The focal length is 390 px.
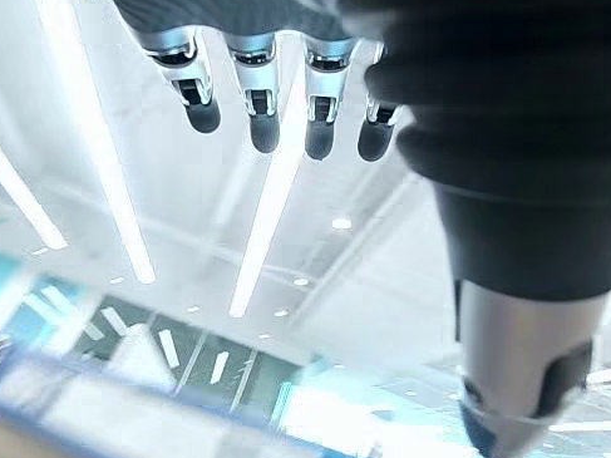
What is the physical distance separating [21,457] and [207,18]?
26.2 cm

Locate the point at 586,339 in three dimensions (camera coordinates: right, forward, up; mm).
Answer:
(44, 63, -17)

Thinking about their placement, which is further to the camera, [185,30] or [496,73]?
[185,30]

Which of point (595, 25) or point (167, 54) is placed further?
point (167, 54)

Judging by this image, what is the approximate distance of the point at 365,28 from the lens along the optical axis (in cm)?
6.2

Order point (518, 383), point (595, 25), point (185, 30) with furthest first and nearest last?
point (185, 30), point (518, 383), point (595, 25)

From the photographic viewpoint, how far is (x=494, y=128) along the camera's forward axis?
0.052 meters

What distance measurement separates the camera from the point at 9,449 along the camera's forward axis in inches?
8.62

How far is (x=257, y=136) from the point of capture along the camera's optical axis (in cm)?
18.8

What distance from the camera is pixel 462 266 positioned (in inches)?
2.61

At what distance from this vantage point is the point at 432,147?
2.29 inches

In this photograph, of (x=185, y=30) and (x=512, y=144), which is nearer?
(x=512, y=144)

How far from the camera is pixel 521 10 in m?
0.045

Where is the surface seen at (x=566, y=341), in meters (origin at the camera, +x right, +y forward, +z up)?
(0.041, 0.063, -0.018)

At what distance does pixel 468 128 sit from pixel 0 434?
0.294 meters

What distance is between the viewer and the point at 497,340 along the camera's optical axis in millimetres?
67

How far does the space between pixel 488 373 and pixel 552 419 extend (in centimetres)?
1.5

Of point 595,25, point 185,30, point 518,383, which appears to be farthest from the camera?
point 185,30

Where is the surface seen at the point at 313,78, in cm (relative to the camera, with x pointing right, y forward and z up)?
(0.3, 16.4, 6.1)

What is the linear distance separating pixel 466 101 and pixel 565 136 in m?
0.012

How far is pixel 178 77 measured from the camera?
140 mm
